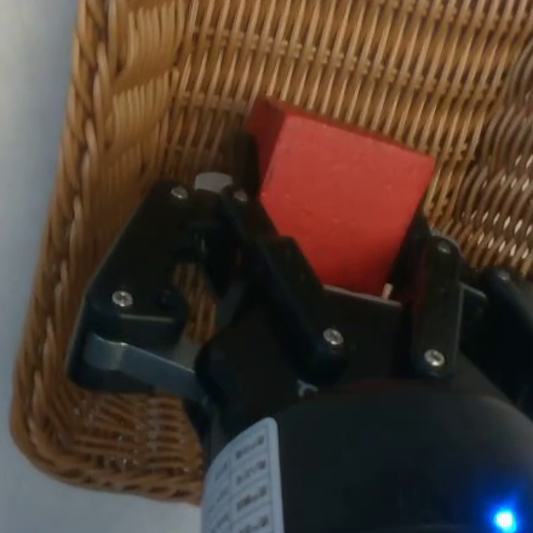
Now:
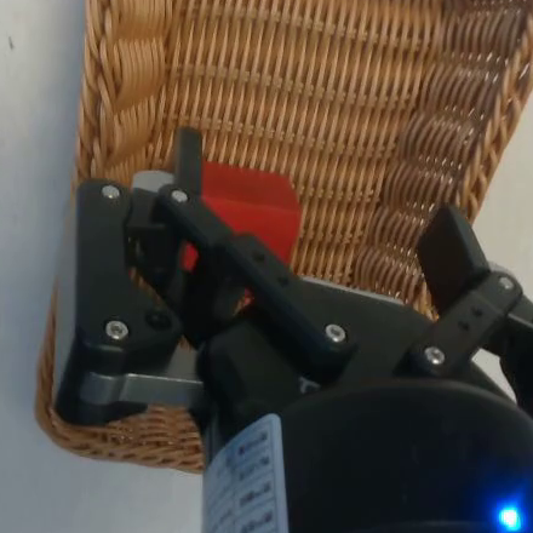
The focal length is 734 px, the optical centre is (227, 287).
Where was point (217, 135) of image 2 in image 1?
[264, 59]
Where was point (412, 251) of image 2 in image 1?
[523, 226]
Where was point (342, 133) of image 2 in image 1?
[432, 65]
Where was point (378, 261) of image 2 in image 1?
[469, 239]
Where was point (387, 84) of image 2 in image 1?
out of view
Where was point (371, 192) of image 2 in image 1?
[464, 146]
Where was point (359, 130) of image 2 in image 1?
[455, 59]
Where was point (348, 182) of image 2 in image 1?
[435, 132]
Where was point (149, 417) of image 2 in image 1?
[159, 434]
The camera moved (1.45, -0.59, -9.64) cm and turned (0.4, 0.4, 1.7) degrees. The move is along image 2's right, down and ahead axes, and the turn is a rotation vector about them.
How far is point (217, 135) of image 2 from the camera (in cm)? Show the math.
Match in image 1: (264, 59)
Lens distortion: small
With the camera's turn undone = (264, 59) rotated by (-0.4, -0.4, -1.7) degrees = (252, 64)
Shift in y = 64 - 135 = -71 px
Pixels from centre = 64 - 287 = -223 px
Depth = (focal length · move down - pixels from centre · move ahead) / shift = (734 · (-0.59) - (-223) · (-9.64)) / (-71) = (-433.06 - 2149.72) / (-71) = -2582.78 / (-71) = 36.4 cm
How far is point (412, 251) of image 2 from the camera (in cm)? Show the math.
Match in image 1: (523, 226)
Lens distortion: small
With the camera's turn undone = (523, 226) rotated by (-0.4, -0.4, -1.7) degrees = (515, 223)
Shift in x = 515 - 412 = 103 px
Pixels from centre = 515 - 227 = 288 px
Depth = (focal length · move right - pixels from centre · move ahead) / shift = (734 · 1.45 - 288 · (-9.64)) / 103 = (1064.3 - (-2776.32)) / 103 = 3840.62 / 103 = 37.3 cm
